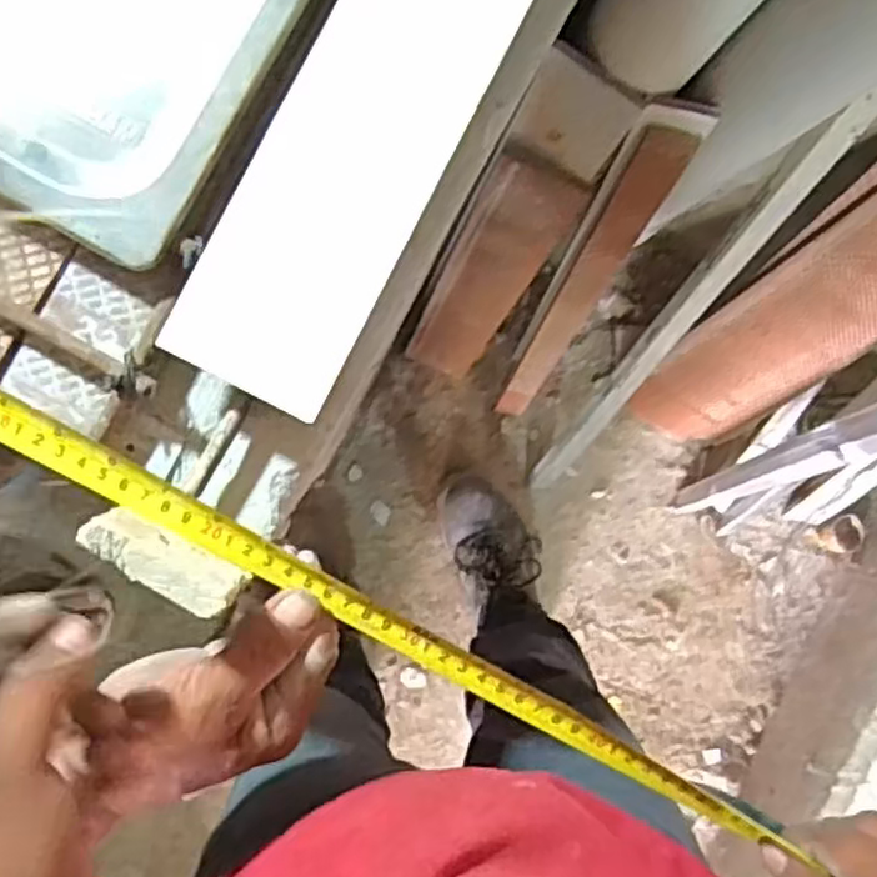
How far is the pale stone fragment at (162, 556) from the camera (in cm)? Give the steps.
Edges: (83, 524), (232, 602)
True size ≈ 6.6 cm
Apparent size = √((232 − 83)² + (602 − 524)²) = 168 px
Focal length ≈ 890 px
Depth = focal length × true size / apparent size = 890 × 6.6 / 168 = 35.0 cm
